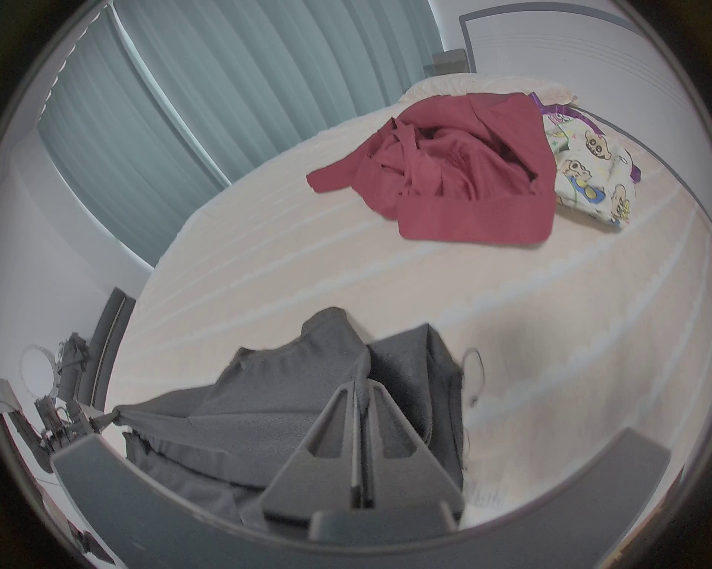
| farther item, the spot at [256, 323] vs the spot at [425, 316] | The spot at [256, 323] |
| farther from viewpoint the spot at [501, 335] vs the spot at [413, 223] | The spot at [413, 223] |
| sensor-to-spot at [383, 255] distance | 0.21 metres |
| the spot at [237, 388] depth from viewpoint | 0.16 metres |
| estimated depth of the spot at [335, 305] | 0.19 metres |
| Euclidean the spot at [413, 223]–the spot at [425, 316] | 0.09 metres |
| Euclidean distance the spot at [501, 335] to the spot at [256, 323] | 0.25 metres |
